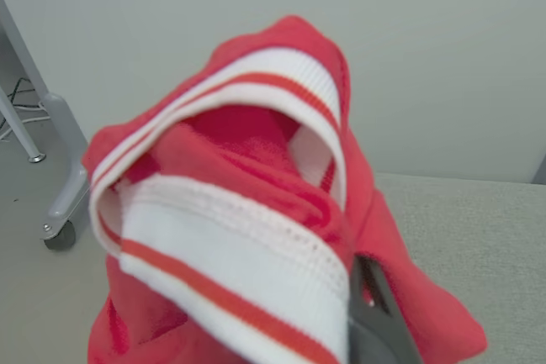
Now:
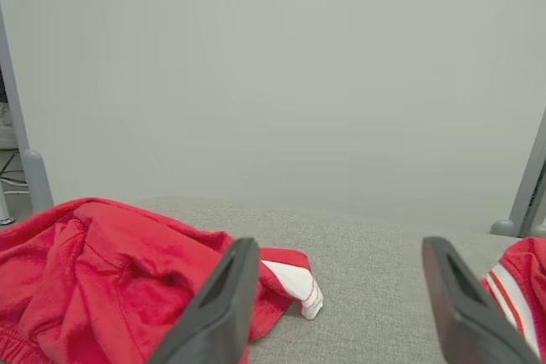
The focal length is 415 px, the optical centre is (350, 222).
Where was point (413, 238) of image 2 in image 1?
[515, 222]
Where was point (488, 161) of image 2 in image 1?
out of view
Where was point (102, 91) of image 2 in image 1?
[115, 23]
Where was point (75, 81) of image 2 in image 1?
[82, 14]
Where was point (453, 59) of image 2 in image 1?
out of view
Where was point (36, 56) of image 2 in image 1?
out of view
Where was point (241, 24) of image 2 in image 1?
out of view
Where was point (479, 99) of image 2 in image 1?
out of view
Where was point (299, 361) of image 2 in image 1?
out of view
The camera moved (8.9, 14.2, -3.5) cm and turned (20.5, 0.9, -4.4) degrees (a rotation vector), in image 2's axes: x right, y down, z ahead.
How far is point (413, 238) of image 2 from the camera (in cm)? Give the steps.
Match in image 1: (515, 222)
Lens distortion: small
With the camera's turn undone = (515, 222) rotated by (-20.5, -0.9, 4.4) degrees = (513, 390)
Shift in y = 390 - 238 = 152 px
Pixels from centre = 390 - 222 = 168 px
Depth = (focal length · move down - pixels from centre · move ahead) / shift = (415 · 14.2 - 168 · (-3.5)) / 152 = (5893 - (-588)) / 152 = 6481 / 152 = 42.6 cm
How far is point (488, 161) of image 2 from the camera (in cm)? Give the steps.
Match in image 1: out of view, so can't triangulate
Depth ≈ 73.6 cm
